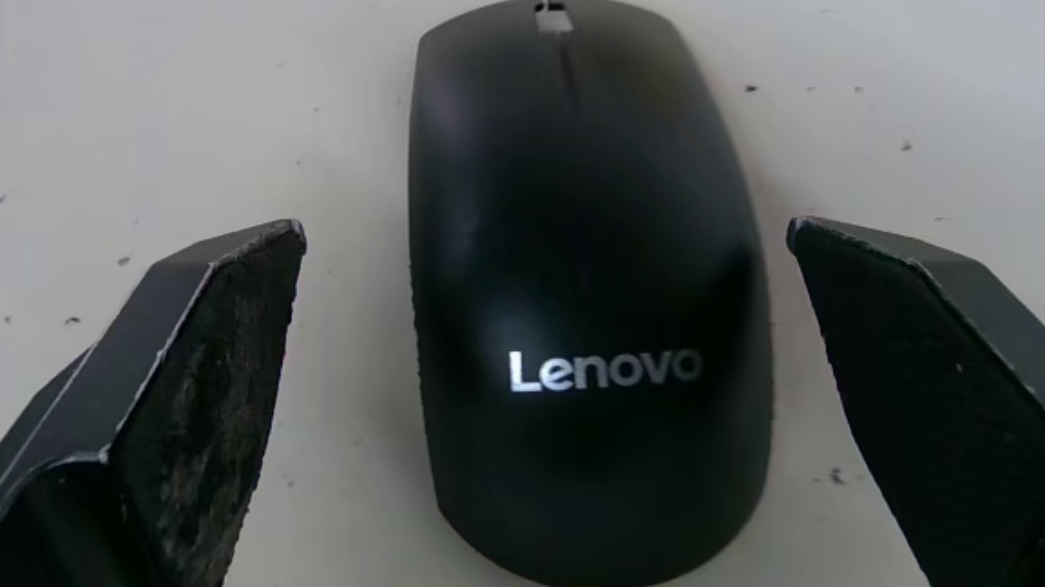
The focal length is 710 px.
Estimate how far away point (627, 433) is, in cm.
9.3
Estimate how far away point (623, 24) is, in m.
0.137
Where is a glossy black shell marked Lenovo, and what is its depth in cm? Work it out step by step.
Pixel: (589, 270)
Endpoints: (416, 307), (762, 277)
Size in pixels = √((762 - 416)² + (307 - 277)²) = 347 px
True size ≈ 5.1 cm
Depth = focal length · true size / size in pixels = 710 · 5.1 / 347 = 10.4 cm
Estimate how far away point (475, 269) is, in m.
0.103
